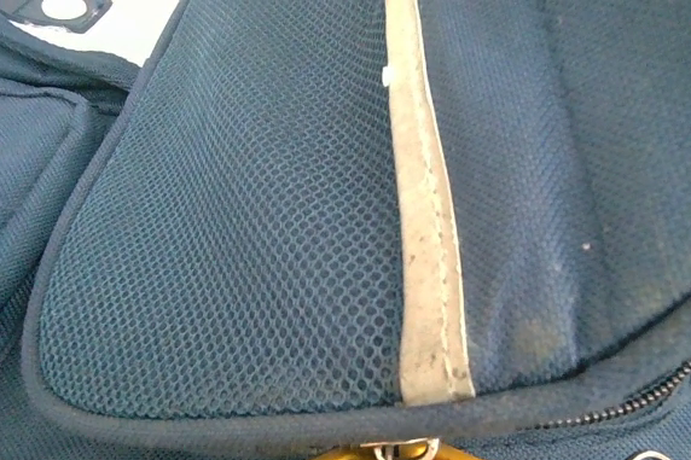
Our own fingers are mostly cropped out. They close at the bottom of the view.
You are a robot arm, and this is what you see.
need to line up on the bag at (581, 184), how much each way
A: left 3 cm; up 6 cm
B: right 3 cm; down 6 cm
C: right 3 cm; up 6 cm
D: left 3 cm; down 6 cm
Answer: C: right 3 cm; up 6 cm
